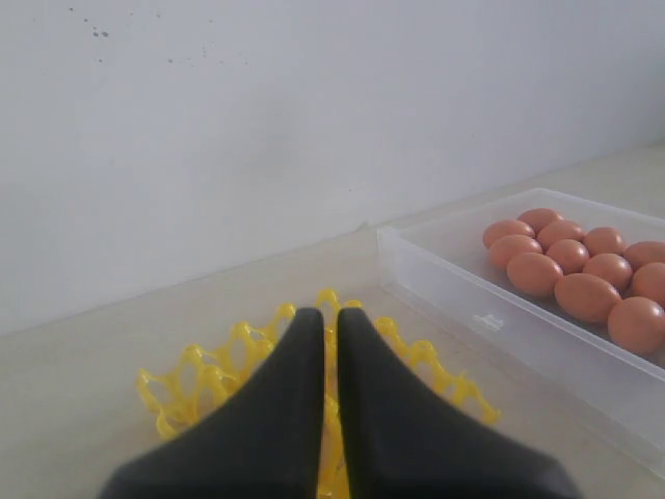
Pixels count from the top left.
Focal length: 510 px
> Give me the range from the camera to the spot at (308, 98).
Approx. 527 mm
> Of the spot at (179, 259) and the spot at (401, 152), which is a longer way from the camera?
The spot at (401, 152)
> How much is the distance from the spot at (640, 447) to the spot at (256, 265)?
Approx. 383 mm
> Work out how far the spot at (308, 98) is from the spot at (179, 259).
Approx. 210 mm
